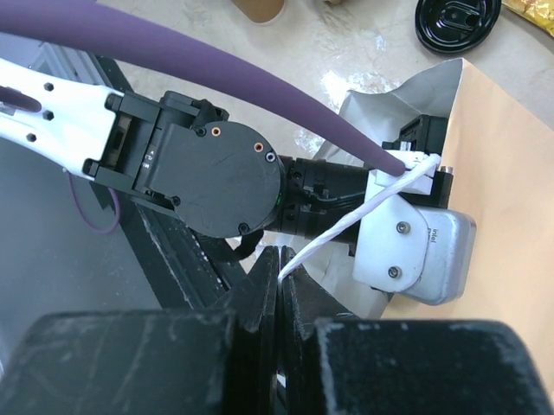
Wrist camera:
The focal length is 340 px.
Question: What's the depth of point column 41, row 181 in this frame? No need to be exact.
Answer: 26 in from the camera.

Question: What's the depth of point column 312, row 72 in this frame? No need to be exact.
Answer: 19 in from the camera.

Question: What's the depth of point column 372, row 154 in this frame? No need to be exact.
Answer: 4 in from the camera.

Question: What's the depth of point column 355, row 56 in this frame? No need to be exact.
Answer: 18 in from the camera.

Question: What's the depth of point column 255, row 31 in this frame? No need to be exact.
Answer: 21 in from the camera.

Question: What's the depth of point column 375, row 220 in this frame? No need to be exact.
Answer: 6 in from the camera.

